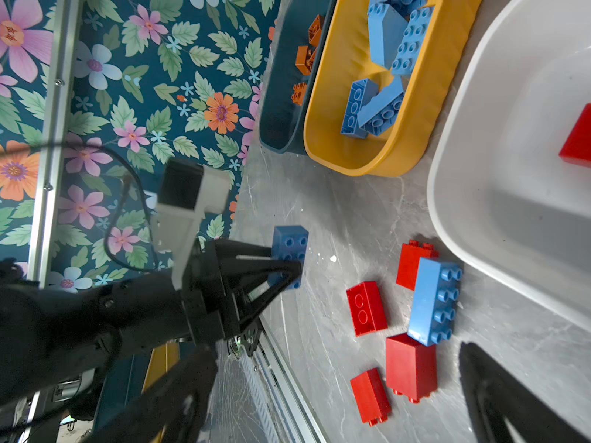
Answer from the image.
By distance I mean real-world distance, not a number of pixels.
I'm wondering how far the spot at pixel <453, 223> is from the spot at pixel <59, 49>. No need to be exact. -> approx. 80 centimetres
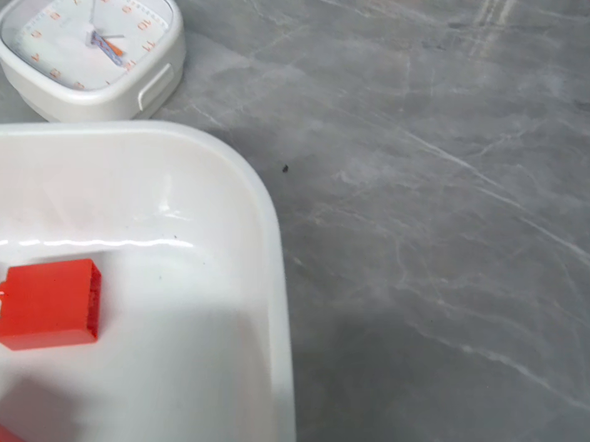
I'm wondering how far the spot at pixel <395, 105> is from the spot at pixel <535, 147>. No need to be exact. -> approx. 7 centimetres
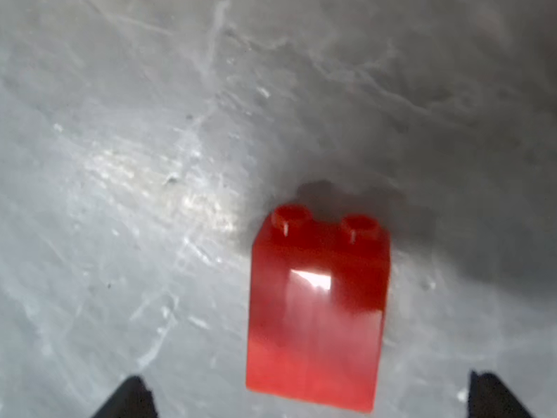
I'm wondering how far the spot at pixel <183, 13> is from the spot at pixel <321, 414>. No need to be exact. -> approx. 11 centimetres
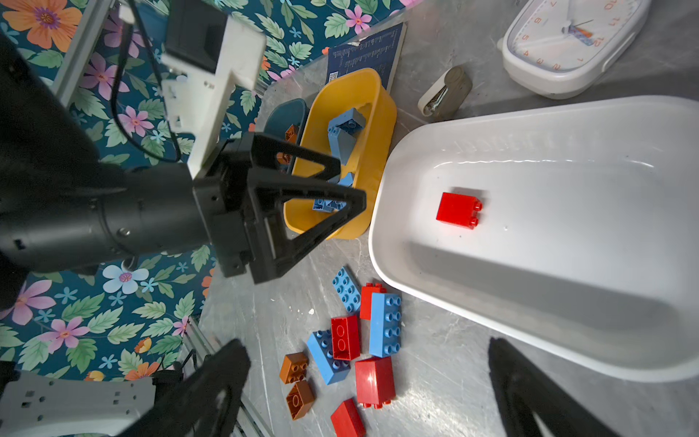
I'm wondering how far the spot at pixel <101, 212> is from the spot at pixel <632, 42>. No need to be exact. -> approx. 42 centimetres
